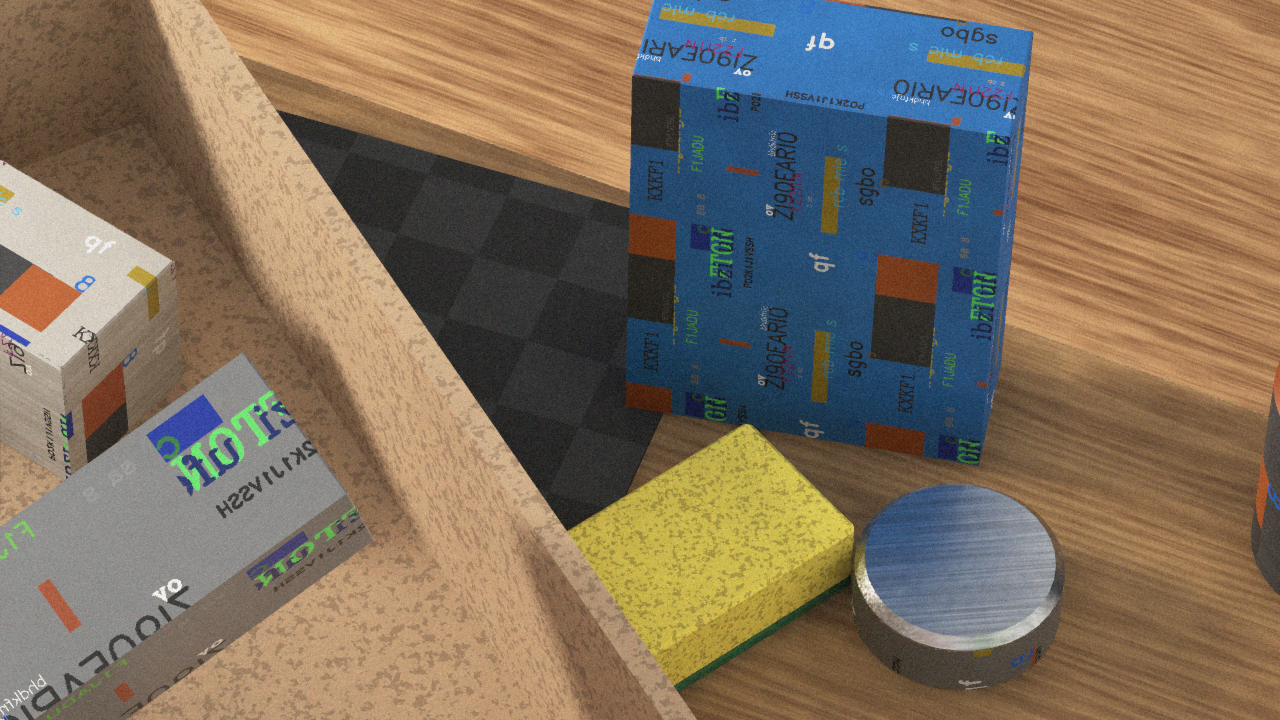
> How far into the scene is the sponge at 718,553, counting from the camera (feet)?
Roughly 7.6 ft.
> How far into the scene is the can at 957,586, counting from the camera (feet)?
Roughly 7.6 ft.
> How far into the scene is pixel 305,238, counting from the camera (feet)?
Roughly 7.7 ft.
